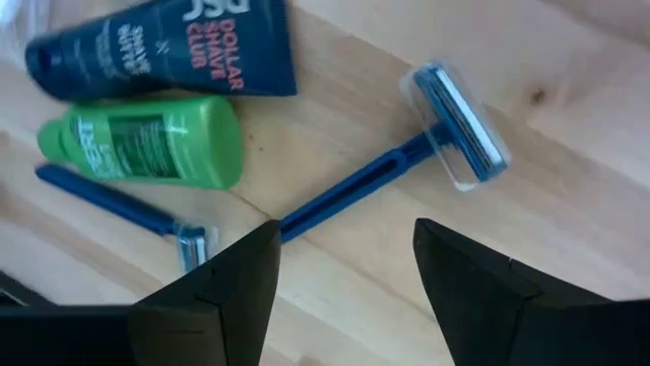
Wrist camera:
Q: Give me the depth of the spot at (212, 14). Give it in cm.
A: 11 cm
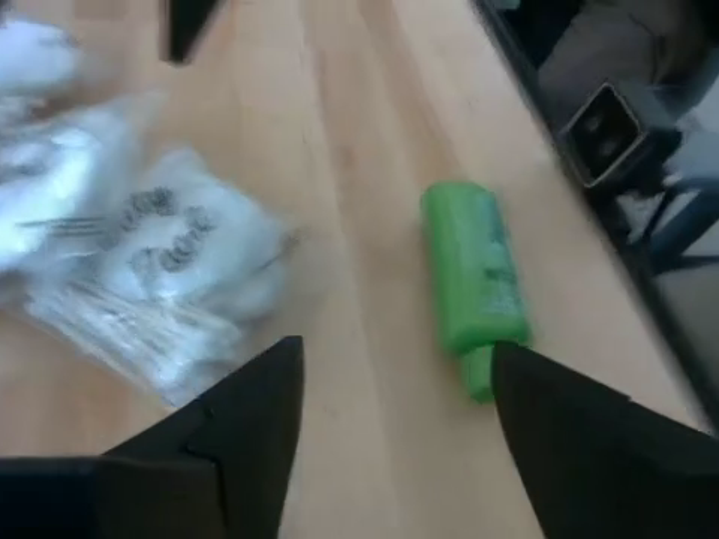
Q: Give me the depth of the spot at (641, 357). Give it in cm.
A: 22 cm
